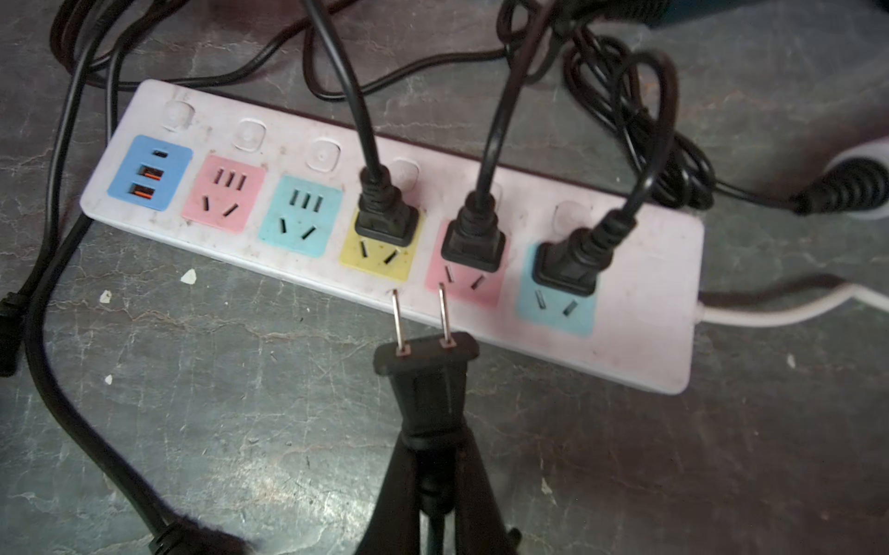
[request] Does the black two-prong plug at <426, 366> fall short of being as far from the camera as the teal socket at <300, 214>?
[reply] yes
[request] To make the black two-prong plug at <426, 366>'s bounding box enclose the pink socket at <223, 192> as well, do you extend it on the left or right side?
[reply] left
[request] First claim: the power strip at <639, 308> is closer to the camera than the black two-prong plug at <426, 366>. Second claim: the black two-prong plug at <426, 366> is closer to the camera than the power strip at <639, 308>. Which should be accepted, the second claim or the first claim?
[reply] the second claim
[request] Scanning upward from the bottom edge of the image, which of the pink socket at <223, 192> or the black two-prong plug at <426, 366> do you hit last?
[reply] the pink socket
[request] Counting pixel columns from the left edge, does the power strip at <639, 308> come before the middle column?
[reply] no
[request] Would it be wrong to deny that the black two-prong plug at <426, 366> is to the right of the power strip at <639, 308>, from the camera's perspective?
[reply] no
